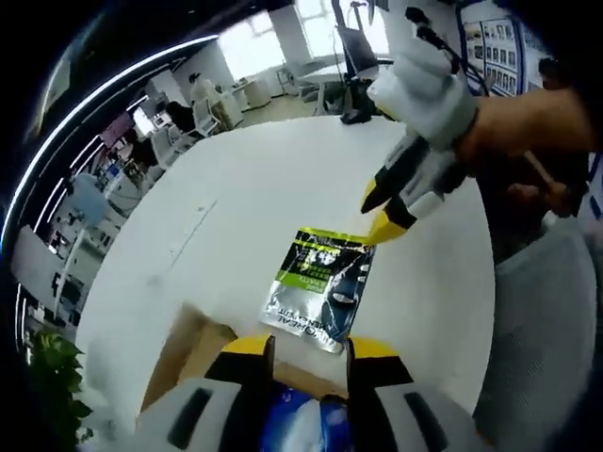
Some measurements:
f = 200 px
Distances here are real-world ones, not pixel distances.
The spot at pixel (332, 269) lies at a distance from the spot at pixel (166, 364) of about 28.0 cm.
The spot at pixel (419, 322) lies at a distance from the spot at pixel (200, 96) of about 339.0 cm.
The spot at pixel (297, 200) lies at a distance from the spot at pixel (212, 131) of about 270.8 cm.
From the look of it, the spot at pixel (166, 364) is 18.5 cm from the camera.
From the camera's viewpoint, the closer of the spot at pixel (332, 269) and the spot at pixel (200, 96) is the spot at pixel (332, 269).
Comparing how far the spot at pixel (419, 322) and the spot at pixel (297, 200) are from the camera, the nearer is the spot at pixel (419, 322).
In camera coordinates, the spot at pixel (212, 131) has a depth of 217.0 cm.
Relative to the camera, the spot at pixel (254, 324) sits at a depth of 24.5 cm.
